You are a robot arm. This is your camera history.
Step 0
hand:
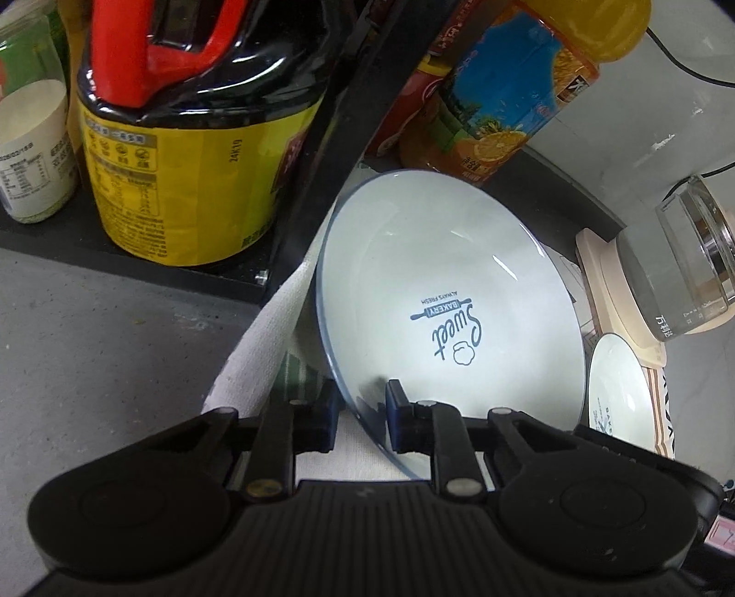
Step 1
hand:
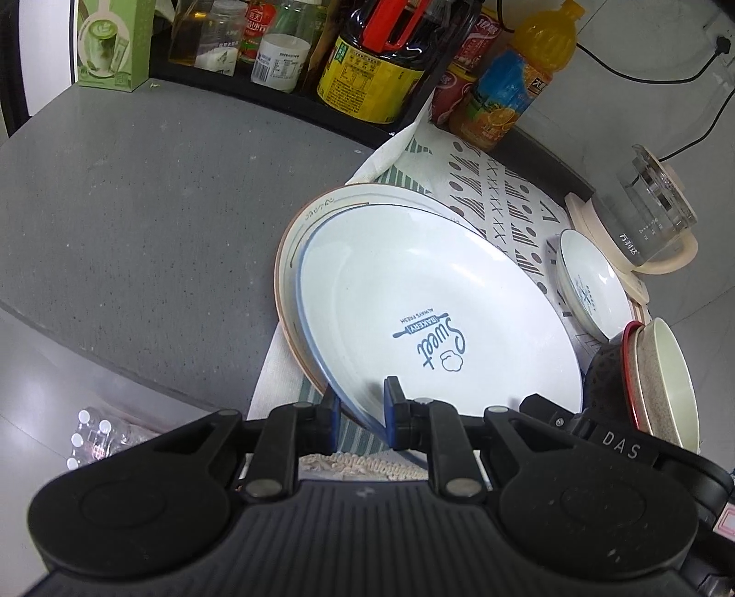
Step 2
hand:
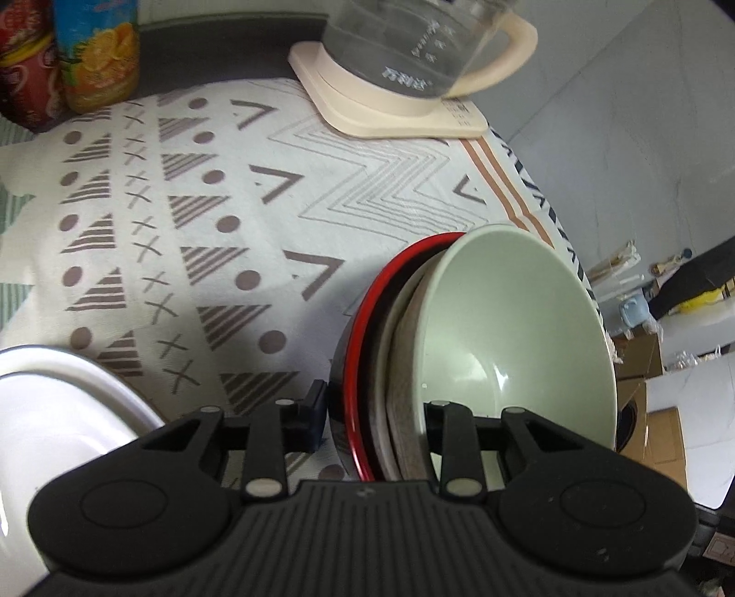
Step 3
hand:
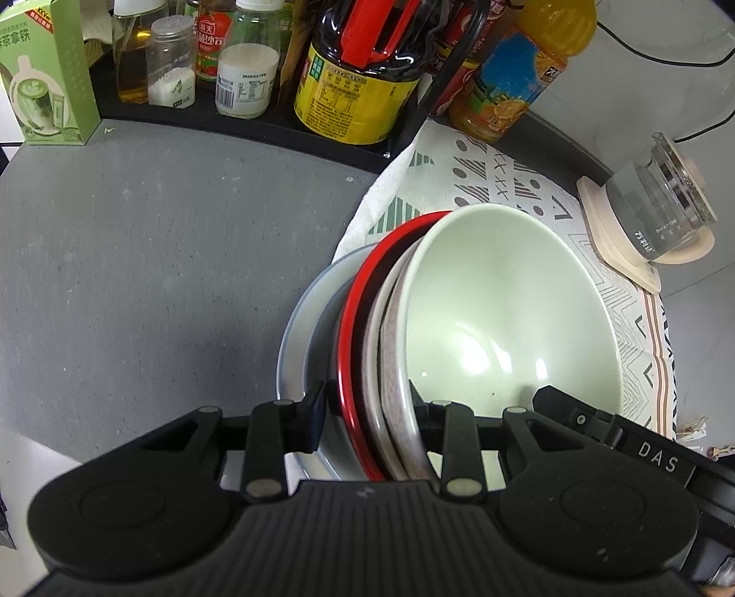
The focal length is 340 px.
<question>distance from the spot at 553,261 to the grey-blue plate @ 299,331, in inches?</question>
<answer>6.0 in</answer>
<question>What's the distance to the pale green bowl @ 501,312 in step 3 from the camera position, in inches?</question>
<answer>7.8 in</answer>
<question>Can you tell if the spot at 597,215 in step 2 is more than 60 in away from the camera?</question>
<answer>no</answer>
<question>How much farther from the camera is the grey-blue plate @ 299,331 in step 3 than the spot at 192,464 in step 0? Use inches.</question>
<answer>5.3 in</answer>
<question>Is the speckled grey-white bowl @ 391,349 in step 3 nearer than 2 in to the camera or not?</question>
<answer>no</answer>
